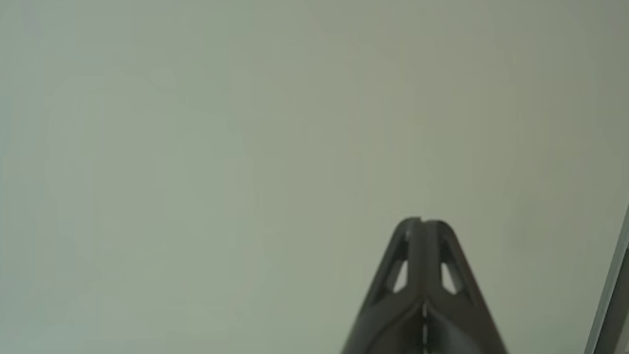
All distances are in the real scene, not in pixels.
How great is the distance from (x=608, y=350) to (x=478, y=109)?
23.77 inches

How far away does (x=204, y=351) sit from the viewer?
2.795 feet

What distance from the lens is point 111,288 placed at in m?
0.797

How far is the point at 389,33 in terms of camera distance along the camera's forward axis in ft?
1.945

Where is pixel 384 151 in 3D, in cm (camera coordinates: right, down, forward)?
(10.2, -3.7, 66.5)

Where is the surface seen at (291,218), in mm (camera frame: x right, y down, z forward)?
(-31, 64, 723)

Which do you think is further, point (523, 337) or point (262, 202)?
point (523, 337)

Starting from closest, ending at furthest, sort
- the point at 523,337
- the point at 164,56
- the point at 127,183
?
1. the point at 164,56
2. the point at 127,183
3. the point at 523,337

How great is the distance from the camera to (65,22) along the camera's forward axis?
24.42 inches

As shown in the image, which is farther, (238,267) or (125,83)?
(238,267)

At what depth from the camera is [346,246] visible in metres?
0.740

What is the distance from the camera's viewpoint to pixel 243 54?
623 millimetres

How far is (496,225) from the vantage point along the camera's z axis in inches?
27.70

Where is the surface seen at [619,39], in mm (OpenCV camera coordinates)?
(402, -186, 556)

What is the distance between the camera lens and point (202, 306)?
31.67 inches

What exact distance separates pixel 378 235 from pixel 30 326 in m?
0.590

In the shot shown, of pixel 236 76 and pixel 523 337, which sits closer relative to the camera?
pixel 236 76

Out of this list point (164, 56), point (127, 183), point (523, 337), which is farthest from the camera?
point (523, 337)

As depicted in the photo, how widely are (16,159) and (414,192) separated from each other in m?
0.548

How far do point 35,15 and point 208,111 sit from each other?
21.9 centimetres

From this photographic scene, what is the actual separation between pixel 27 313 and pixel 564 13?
931mm

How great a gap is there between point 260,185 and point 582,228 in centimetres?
51.7

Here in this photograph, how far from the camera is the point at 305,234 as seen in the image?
735 millimetres
